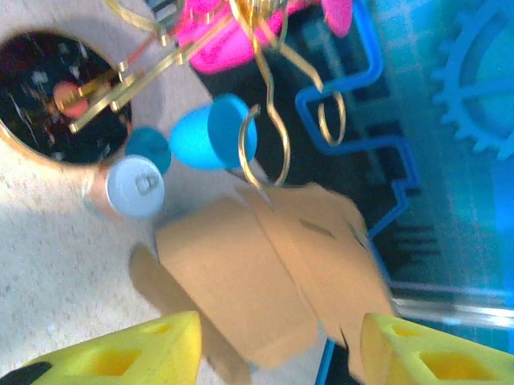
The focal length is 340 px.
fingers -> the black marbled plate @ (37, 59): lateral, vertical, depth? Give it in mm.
Left by 260 mm, up by 51 mm, forward by 312 mm
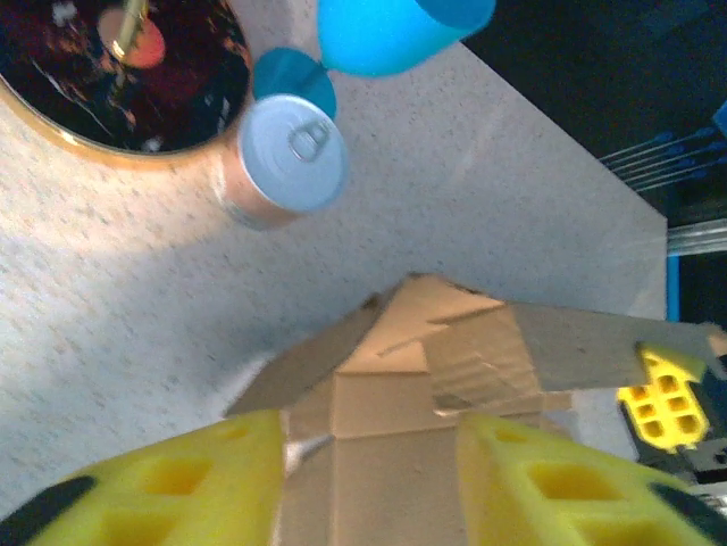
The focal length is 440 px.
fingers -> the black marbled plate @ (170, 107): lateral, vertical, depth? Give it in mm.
Left by 127 mm, up by 40 mm, forward by 224 mm
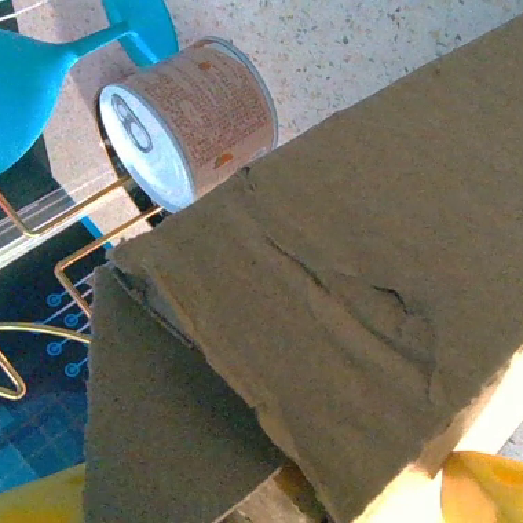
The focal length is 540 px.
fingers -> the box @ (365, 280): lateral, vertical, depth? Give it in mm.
Right by 9 mm, up by 36 mm, forward by 5 mm
